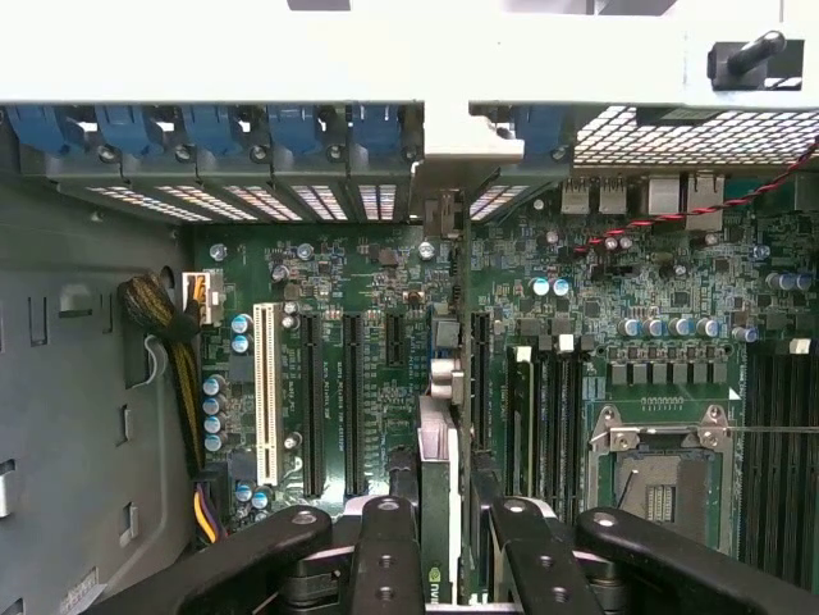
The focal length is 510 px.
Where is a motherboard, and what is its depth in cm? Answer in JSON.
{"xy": [641, 370], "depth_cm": 24.7}
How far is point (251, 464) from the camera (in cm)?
24.5
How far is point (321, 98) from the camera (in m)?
0.095
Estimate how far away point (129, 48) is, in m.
0.092
